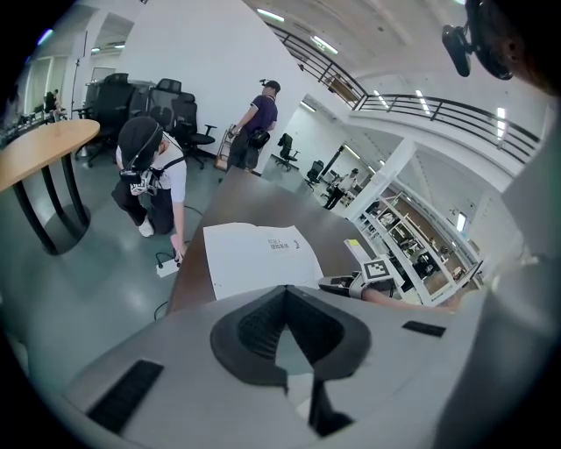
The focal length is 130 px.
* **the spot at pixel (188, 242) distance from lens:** 1034 mm.
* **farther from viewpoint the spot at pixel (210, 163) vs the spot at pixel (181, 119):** The spot at pixel (210, 163).
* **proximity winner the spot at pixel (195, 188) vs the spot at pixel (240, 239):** The spot at pixel (240, 239).
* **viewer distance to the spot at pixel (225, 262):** 302 mm.
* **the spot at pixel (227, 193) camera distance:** 526 mm.
